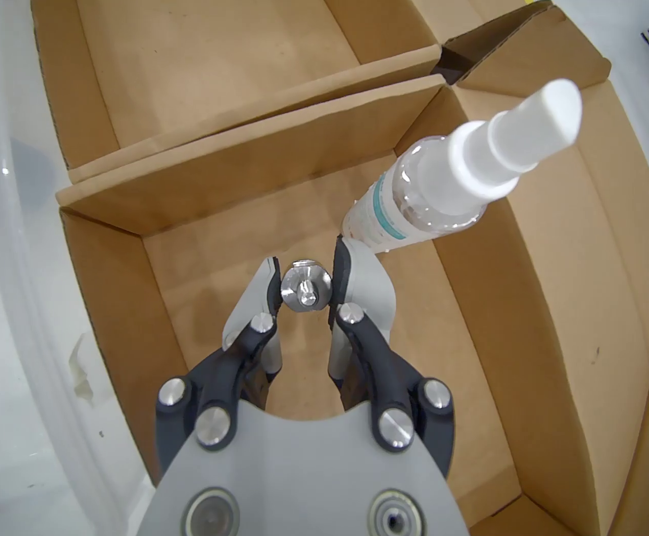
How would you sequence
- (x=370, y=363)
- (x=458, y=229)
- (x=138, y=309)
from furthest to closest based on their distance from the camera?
(x=138, y=309) > (x=458, y=229) > (x=370, y=363)

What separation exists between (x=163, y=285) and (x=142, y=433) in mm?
94

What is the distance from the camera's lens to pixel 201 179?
0.130m

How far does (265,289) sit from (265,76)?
0.181 m

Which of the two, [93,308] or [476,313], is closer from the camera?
[93,308]

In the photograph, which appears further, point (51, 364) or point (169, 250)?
point (169, 250)

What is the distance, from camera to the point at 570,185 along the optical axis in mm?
183

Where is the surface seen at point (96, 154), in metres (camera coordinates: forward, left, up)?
(0.127, 0.133, 0.065)

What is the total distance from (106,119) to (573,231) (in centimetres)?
34.8

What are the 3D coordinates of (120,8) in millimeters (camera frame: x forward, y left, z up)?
(167, 172, 219)

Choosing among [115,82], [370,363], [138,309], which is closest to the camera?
[370,363]

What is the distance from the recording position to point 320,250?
0.182m

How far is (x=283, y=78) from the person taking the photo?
0.184 meters

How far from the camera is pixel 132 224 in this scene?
0.142m

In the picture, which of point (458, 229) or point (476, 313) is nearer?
point (458, 229)

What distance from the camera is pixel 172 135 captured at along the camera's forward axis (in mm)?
110

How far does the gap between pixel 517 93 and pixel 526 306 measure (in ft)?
0.509

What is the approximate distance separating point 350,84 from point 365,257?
3.70 inches

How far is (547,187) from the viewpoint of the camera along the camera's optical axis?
161mm

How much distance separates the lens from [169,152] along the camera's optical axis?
0.108 meters

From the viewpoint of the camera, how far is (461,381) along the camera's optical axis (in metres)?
0.194

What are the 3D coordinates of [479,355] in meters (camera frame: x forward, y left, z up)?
(0.196, -0.123, -0.070)

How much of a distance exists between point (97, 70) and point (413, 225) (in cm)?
26.2
